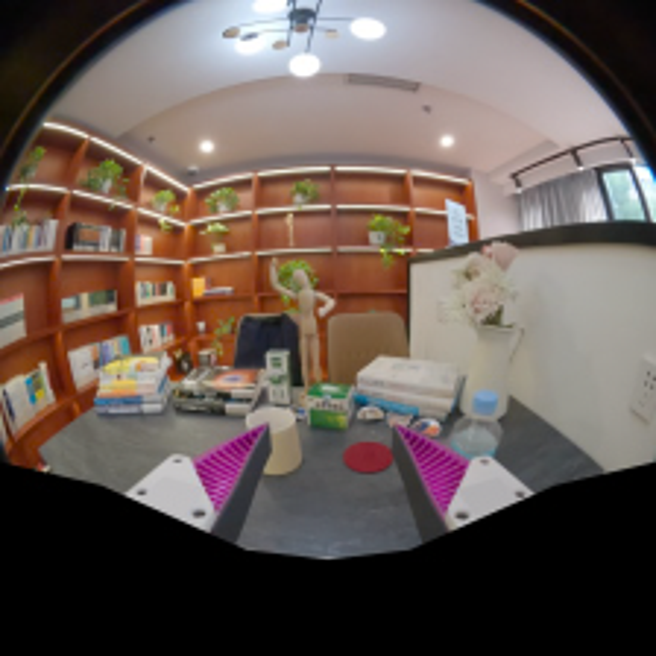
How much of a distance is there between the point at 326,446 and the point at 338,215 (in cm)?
237.5

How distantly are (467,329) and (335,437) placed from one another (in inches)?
24.56

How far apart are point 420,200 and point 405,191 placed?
0.649 ft

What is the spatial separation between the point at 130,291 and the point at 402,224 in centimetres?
259.3

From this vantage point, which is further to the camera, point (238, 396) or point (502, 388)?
point (238, 396)

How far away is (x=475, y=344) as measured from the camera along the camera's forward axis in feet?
1.61

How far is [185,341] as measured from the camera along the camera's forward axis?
98.36 inches

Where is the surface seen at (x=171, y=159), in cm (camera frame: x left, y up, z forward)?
(157.1, 165.7, 172.7)

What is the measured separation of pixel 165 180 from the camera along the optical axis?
1.77 meters

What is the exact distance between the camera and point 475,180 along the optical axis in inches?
81.80

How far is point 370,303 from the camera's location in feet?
8.35

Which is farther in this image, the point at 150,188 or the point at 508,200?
the point at 508,200

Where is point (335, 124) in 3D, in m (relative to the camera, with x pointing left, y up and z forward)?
(-0.048, 1.702, 1.645)

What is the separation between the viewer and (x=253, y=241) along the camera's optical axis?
229.3cm

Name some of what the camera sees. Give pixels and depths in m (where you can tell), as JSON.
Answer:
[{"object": "clear plastic water bottle", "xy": [484, 423]}, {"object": "window", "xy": [625, 194]}, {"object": "grey table", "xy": [329, 513], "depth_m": 0.278}, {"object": "pale beige cup", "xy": [282, 440], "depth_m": 0.354}]

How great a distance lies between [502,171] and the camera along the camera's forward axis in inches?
73.12

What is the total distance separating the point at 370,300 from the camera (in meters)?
2.54

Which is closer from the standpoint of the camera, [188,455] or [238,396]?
[188,455]
